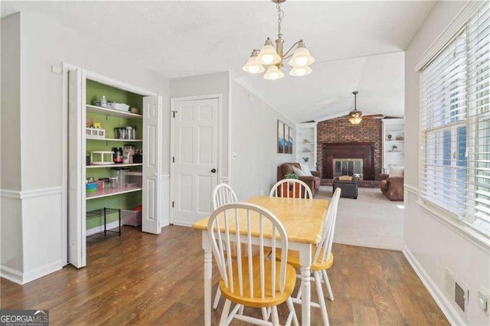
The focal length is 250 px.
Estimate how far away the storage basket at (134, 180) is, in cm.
407.4
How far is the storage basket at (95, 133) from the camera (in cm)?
318.9
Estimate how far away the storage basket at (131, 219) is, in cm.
393.9
